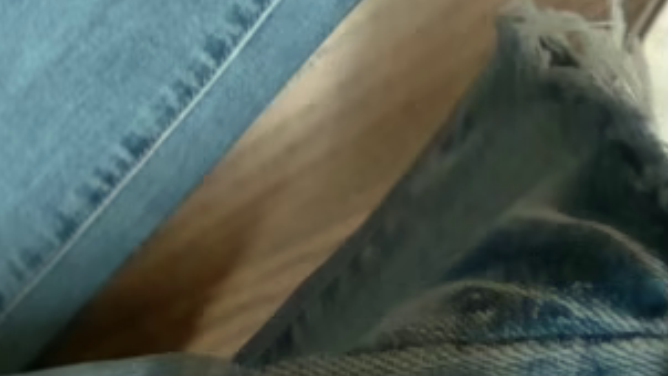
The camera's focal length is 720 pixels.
- Along the viewing direction, how far away is pixel 167,310, in cm? A rough figure will do. Leave out the unit.
= 28
- Distance of pixel 69,166 relative to pixel 1,38, in cm? A rough figure will do. Leave out the unit.
= 5
- In this picture, how far from the camera is pixel 140,34, in cm? A rough figure will do. Leave out the unit.
= 25
- i need the depth for pixel 29,197
Give it in cm. A rough figure will do. Leave out the unit.
= 27
